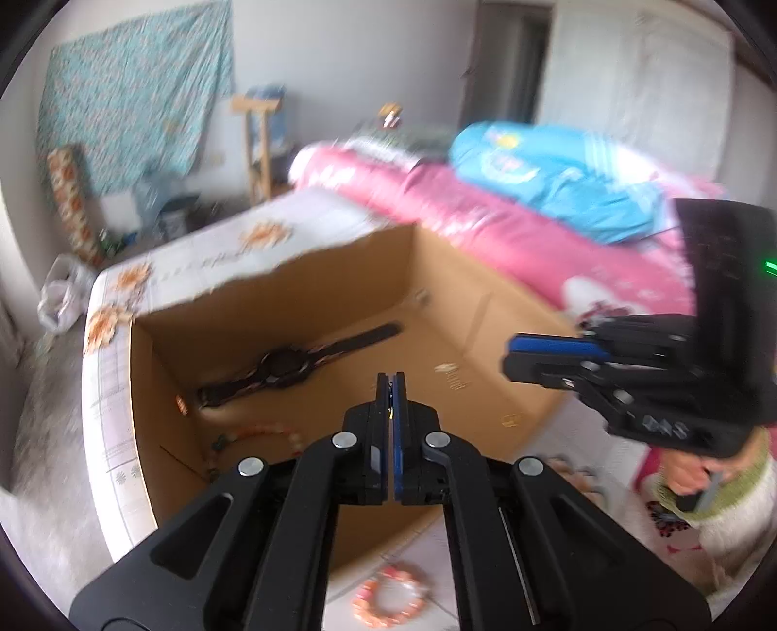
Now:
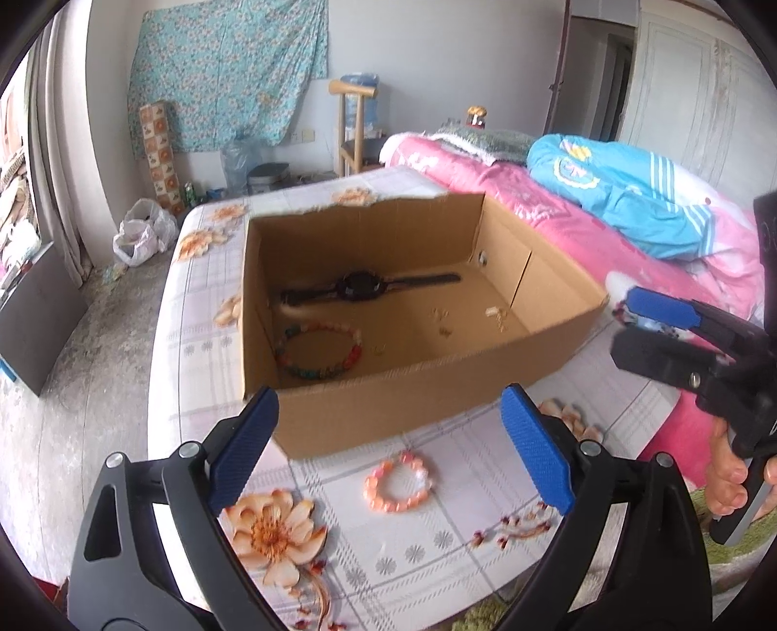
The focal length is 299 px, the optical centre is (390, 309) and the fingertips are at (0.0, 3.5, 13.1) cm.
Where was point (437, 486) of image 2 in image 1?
[431, 591]
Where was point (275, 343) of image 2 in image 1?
[203, 465]
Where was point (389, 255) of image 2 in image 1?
[311, 320]
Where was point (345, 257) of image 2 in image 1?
[259, 336]
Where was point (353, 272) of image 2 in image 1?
[273, 350]
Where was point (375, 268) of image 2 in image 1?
[298, 338]
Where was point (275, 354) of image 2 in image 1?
[208, 478]
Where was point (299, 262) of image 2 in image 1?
[206, 354]
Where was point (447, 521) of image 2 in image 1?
[453, 618]
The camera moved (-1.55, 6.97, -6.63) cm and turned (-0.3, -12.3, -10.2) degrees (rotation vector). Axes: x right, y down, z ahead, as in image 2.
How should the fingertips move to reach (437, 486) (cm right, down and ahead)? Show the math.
Match in image 1: (431, 591)
Lens distortion: too large to triangulate
Depth ≈ 21.0 cm
Right of the camera ≈ 3.8 cm
Down from the camera ≈ 14.5 cm
Offset = (right, down, depth) - fingertips = (3.8, 14.5, 21.0) - (0.0, 3.5, 13.1) = (3.8, 11.0, 7.9) cm
If I closed now, would that point be between the fingertips? no
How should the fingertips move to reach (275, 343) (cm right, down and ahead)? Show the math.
Match in image 1: (203, 465)
Lens distortion: too large to triangulate
Depth ≈ 29.5 cm
Right of the camera ≈ -12.1 cm
Down from the camera ≈ 3.7 cm
Offset = (right, down, depth) - fingertips = (-12.1, 3.7, 29.5) - (0.0, 3.5, 13.1) = (-12.1, 0.2, 16.4) cm
If I closed now, would that point be between the fingertips? no
